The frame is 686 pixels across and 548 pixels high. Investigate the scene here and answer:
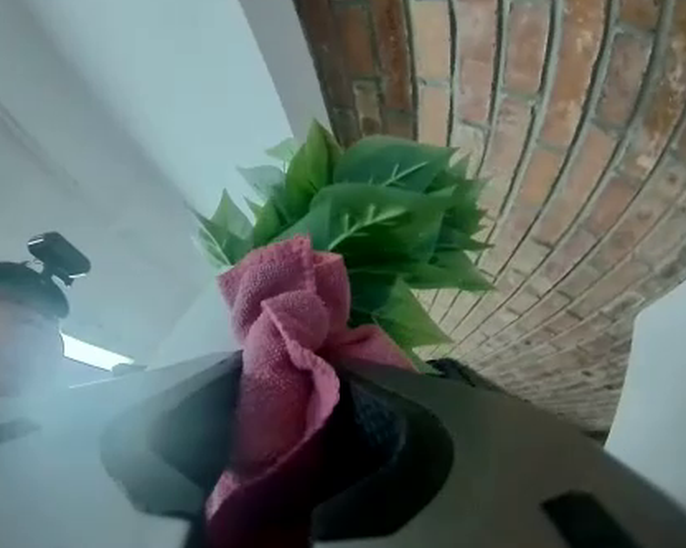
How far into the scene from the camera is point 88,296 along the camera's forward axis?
1400 millimetres

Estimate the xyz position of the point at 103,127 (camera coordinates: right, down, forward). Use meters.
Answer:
(-1.543, -0.940, 0.976)

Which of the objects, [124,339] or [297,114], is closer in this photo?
[297,114]

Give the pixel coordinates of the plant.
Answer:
(371,213)

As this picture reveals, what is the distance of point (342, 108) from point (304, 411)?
1.639 feet

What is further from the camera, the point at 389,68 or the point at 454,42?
the point at 389,68

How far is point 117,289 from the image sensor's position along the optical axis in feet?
5.33

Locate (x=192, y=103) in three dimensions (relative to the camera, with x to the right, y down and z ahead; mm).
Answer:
(-325, -385, 411)

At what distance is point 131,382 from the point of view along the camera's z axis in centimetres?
5.4

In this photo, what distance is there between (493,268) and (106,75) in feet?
4.62

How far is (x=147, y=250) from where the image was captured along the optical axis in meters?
1.71

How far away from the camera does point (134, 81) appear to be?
43.6 centimetres

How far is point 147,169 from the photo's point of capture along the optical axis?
1.38m

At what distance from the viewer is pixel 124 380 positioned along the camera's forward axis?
0.05 meters

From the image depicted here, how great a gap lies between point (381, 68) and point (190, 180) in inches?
42.47

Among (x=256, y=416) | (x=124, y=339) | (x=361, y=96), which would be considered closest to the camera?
(x=256, y=416)

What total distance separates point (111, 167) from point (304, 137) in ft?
5.85

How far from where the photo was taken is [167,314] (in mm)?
2229

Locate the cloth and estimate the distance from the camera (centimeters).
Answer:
[282, 395], 8.0 centimeters
